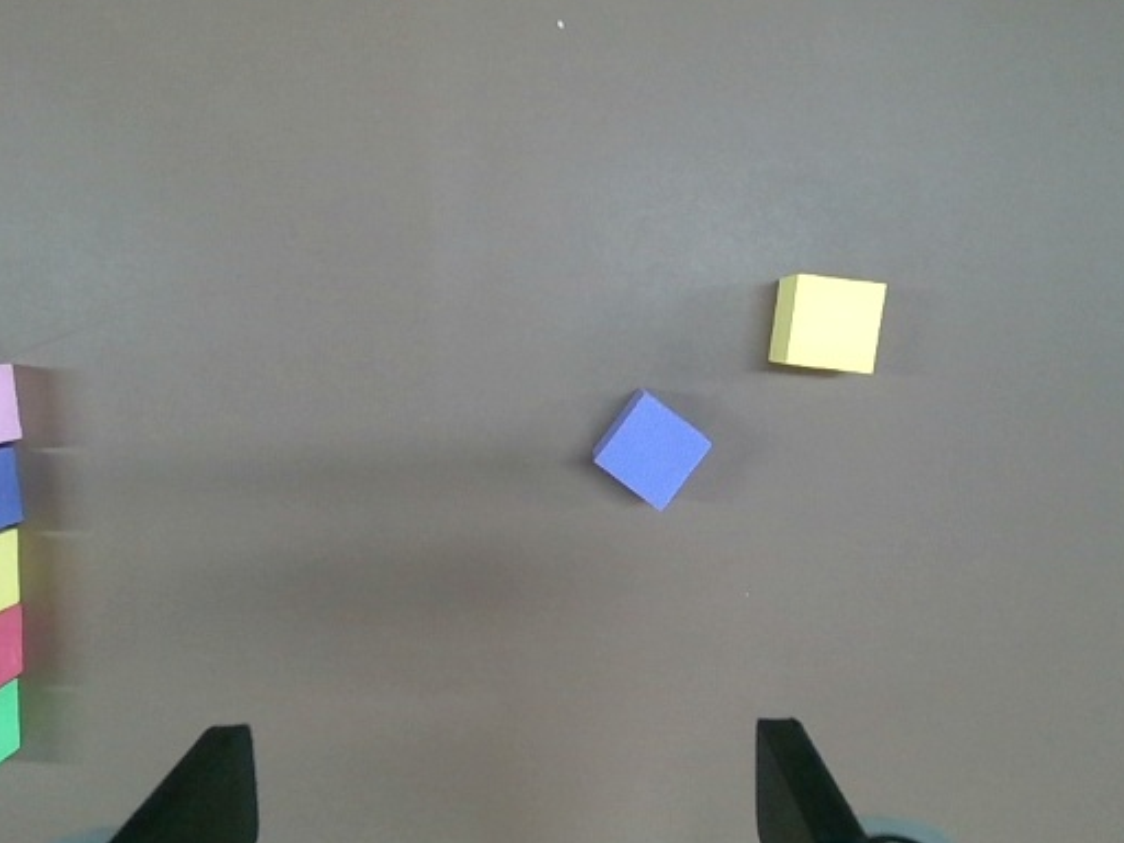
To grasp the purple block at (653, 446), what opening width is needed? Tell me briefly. Roughly 6.3 centimeters.
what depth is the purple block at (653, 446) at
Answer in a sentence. The camera is 59.1 centimeters from the purple block at (653, 446).
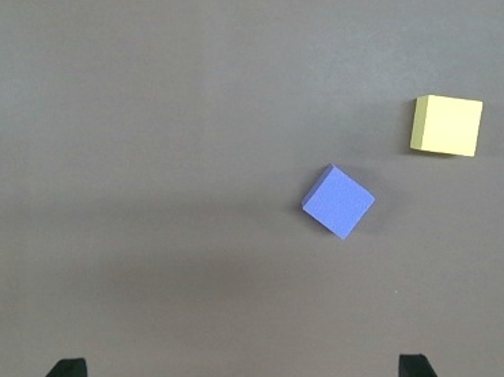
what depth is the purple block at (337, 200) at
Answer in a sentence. The camera is 59.5 centimeters from the purple block at (337, 200).
